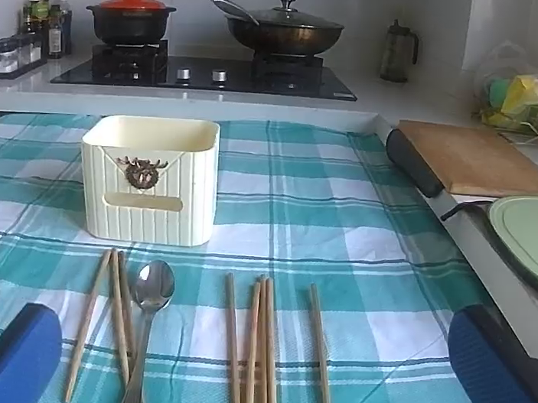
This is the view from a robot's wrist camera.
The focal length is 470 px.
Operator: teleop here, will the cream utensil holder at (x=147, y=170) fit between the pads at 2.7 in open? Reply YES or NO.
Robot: NO
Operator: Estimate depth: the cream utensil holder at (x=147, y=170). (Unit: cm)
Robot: Approx. 53 cm
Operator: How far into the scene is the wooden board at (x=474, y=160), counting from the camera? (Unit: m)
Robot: Approx. 0.71 m
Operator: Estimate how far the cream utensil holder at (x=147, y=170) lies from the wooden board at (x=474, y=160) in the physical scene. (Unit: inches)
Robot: Approx. 20 in
